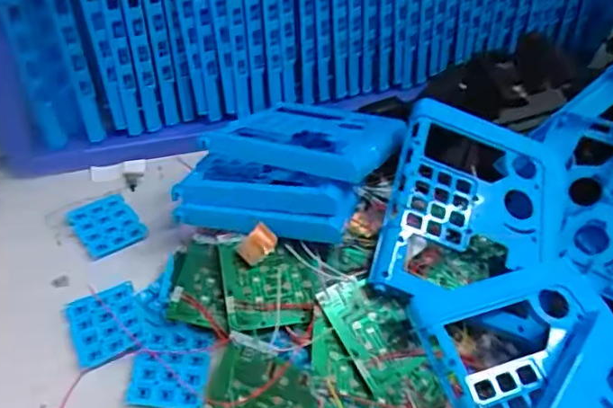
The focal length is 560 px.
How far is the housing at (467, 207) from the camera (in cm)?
42.0
